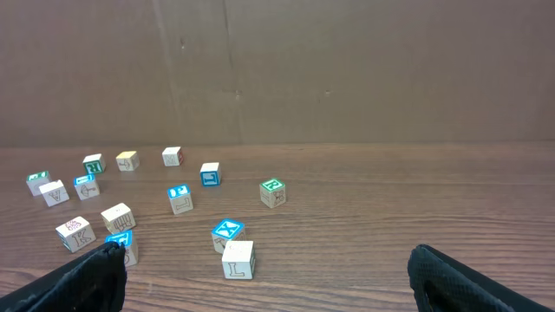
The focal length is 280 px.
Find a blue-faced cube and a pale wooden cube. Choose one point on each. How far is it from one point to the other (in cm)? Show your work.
Blue-faced cube: pixel (228, 230), depth ≈ 33.7 cm
Pale wooden cube: pixel (75, 233), depth ≈ 35.9 cm
Offset in the image plane ≈ 20.1 cm
Depth offset = 35.9 - 33.7 = 2.2 cm
Distance = √(offset in the image plane² + depth offset²) = √(20.1² + 2.2²) = 20.2 cm
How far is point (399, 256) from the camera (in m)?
0.32
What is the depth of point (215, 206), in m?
0.44
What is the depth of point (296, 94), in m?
0.59
